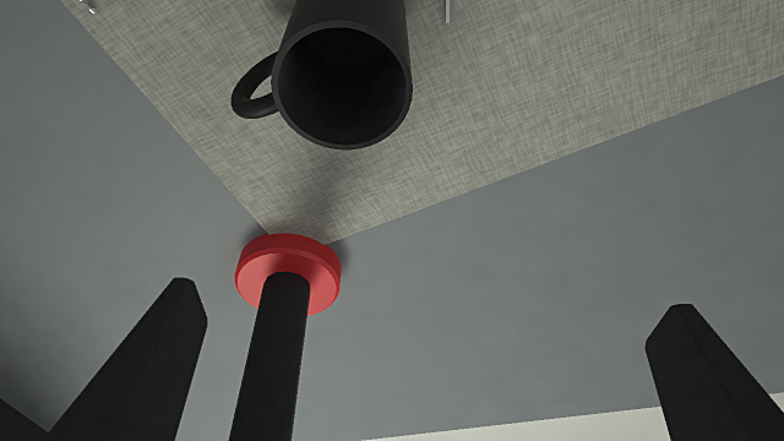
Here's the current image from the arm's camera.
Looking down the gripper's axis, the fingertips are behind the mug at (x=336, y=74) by 0.220 meters.
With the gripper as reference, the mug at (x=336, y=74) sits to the left.
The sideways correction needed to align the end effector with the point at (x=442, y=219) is 0.026 meters to the right.
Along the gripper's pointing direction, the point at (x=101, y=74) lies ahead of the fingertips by 0.233 meters.
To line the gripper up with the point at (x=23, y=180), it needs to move 0.295 meters to the left.
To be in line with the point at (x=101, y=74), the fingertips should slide 0.205 meters to the left.
